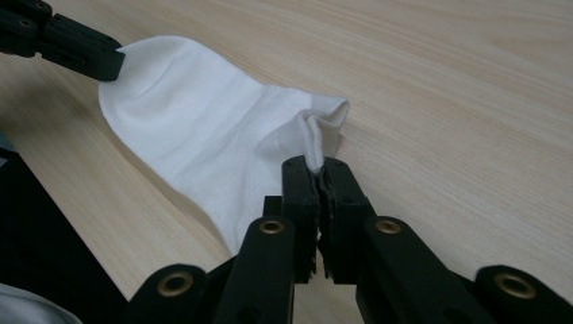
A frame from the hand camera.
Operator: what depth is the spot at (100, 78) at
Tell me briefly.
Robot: 0.185 m from the camera.
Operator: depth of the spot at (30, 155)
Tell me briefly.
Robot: The spot at (30, 155) sits about 0.207 m away.
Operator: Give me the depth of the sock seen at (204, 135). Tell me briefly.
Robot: Close to 0.175 m.
